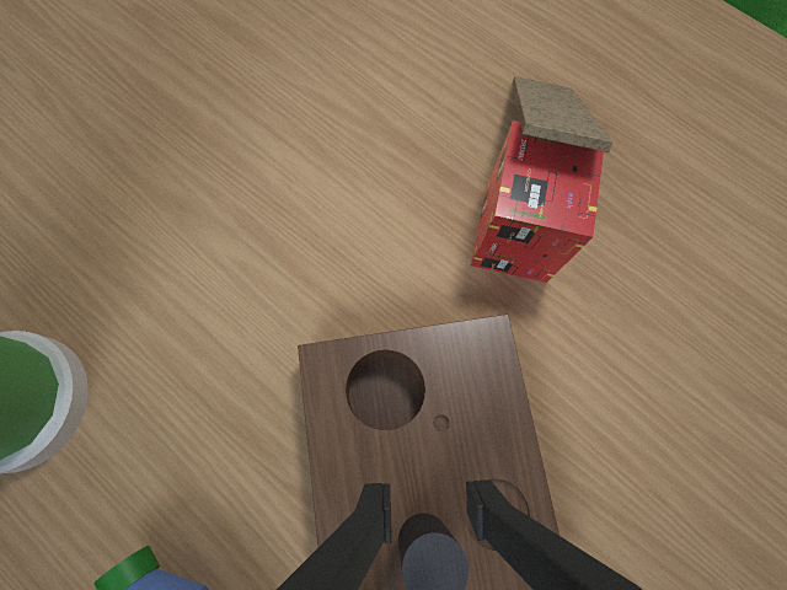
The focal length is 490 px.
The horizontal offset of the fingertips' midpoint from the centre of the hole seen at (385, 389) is 0.050 m.
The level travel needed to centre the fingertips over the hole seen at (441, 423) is 0.035 m.
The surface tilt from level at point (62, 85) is 0 degrees.
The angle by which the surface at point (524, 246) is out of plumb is 0 degrees.
